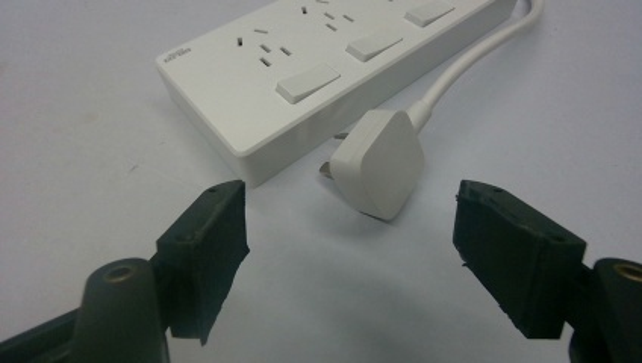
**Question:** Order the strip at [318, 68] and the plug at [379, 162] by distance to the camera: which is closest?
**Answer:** Between the plug at [379, 162] and the strip at [318, 68], the nearer to the camera turns out to be the plug.

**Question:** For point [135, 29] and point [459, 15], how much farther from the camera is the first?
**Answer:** The difference in camera distance, point [135, 29] minus point [459, 15], is 4.7 cm.

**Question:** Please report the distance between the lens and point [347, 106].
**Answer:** The distance between the lens and point [347, 106] is 16.1 cm.

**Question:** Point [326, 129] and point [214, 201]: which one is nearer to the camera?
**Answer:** Comparing how far point [326, 129] and point [214, 201] are from the camera, the nearer is point [214, 201].

